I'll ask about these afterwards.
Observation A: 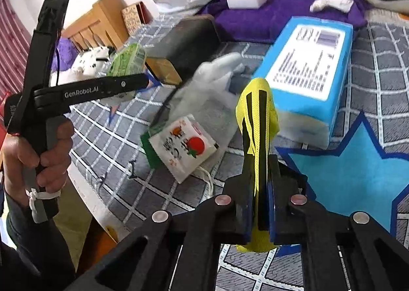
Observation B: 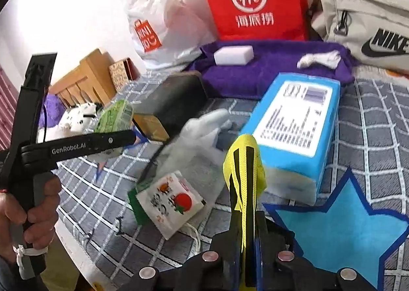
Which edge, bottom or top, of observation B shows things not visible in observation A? Top
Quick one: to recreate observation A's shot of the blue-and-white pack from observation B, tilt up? No
